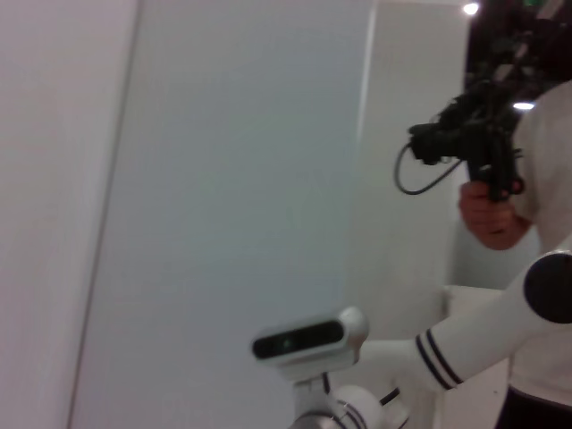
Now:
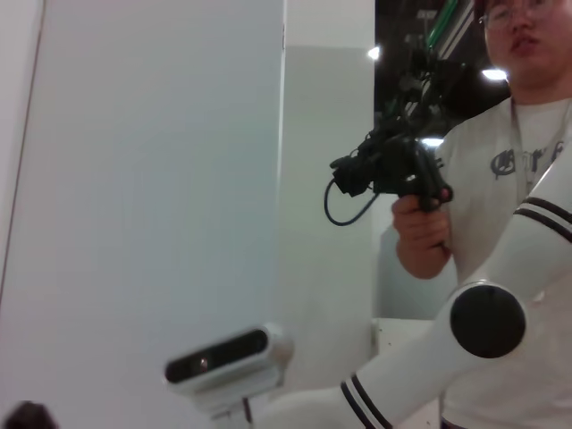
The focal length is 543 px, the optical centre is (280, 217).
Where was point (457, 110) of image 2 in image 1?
[552, 73]
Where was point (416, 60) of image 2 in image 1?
[512, 19]
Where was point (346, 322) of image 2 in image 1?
[417, 286]
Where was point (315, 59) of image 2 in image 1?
[404, 16]
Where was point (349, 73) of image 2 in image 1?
[440, 31]
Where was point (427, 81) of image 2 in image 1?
[522, 43]
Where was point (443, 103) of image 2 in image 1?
[539, 65]
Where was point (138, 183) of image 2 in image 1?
[224, 136]
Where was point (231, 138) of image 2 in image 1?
[313, 96]
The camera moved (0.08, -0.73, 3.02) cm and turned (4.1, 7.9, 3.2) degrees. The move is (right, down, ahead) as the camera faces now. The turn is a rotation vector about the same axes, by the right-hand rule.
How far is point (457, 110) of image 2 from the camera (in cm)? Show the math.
In image 1: (552, 73)
Lens distortion: small
Corrected for the turn = (552, 73) rotated by (-4.1, -7.9, -3.2) degrees = (454, 109)
Parallax in x = 454 − 457 = -3 px, too small to triangulate
Estimated depth ≈ 120.4 cm
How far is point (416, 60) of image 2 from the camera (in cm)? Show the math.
In image 1: (512, 19)
Lens distortion: small
Corrected for the turn = (512, 19) rotated by (-4.1, -7.9, -3.2) degrees = (414, 60)
Parallax in x = 414 − 416 = -2 px, too small to triangulate
Estimated depth ≈ 125.3 cm
